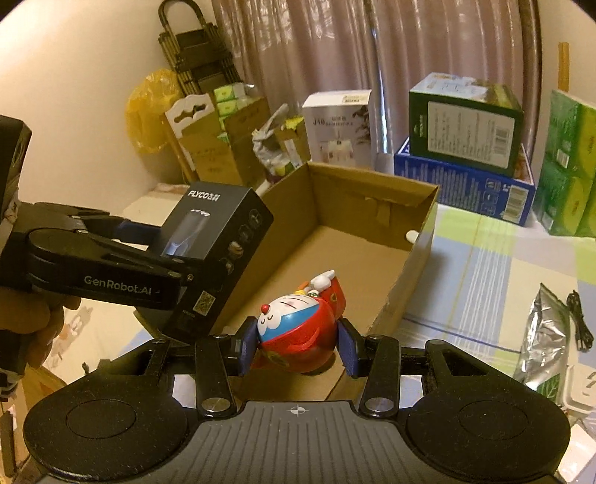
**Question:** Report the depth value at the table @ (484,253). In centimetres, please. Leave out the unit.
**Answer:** 38.2

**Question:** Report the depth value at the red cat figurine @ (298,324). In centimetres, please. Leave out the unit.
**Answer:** 12.2

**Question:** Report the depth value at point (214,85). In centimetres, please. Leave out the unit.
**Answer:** 155.5

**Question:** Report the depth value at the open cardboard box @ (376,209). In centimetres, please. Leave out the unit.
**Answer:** 39.8

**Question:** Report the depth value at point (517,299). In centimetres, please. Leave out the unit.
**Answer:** 30.9

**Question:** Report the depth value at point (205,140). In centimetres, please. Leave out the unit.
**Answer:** 112.0

